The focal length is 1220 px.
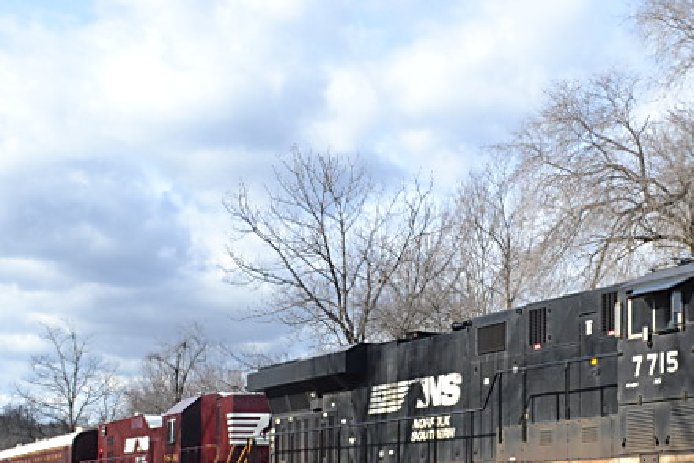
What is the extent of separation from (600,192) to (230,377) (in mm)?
43358

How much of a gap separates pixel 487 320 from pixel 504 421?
5.44 feet

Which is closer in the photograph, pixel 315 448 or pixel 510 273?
pixel 315 448

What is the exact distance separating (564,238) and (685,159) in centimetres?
328

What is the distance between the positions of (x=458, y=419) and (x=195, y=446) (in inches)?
429

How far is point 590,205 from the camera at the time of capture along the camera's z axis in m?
28.5

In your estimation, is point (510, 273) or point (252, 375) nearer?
point (252, 375)

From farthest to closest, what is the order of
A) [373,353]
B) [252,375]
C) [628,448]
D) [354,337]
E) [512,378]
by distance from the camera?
[354,337], [252,375], [373,353], [512,378], [628,448]

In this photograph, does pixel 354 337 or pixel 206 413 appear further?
pixel 354 337

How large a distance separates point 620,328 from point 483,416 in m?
3.18

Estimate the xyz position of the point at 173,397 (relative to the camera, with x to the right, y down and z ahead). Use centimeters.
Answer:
(-1127, 1084, 7914)

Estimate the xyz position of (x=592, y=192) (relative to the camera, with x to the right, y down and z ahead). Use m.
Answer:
(5.82, -0.91, 28.76)

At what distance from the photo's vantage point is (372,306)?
36.5 metres

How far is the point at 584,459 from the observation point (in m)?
15.3

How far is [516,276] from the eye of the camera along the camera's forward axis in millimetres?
35911

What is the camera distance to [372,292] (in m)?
36.4

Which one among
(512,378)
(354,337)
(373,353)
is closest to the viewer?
(512,378)

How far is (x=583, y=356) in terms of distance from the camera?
15795 mm

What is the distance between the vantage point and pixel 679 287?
14.2m

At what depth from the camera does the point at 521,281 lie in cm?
2926

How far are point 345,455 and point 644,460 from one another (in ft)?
25.4

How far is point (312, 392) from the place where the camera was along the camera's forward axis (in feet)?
74.5

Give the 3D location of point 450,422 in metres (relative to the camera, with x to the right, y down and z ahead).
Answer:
(1.58, 2.91, 18.33)
